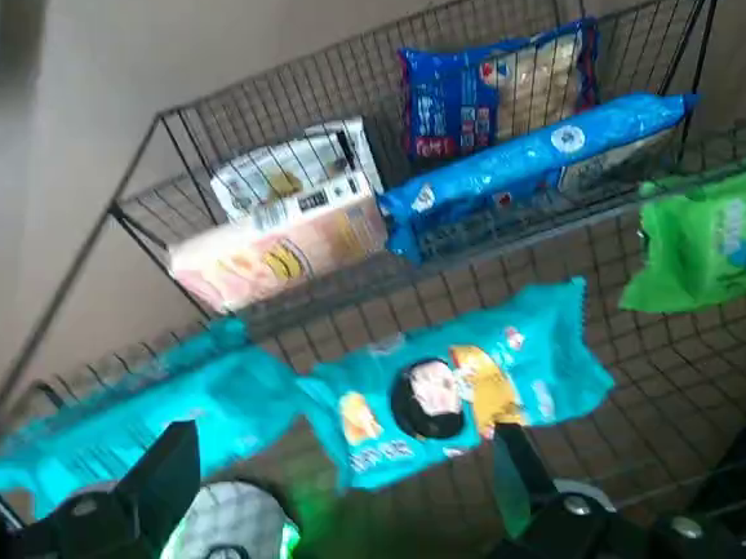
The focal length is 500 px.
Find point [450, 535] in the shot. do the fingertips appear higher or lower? The fingertips are higher in the shot.
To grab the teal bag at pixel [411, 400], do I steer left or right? Looks like right.
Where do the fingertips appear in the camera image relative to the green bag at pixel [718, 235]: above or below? In the camera image, the fingertips are below the green bag at pixel [718, 235].
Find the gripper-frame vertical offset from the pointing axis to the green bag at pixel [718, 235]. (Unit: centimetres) Move 5.8 centimetres up.
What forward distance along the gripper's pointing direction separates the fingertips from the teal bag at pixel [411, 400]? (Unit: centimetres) Approx. 3.5 centimetres.
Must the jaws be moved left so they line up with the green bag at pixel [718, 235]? no
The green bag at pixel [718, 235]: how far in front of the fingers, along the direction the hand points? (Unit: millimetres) Roughly 24 millimetres ahead of the tips.
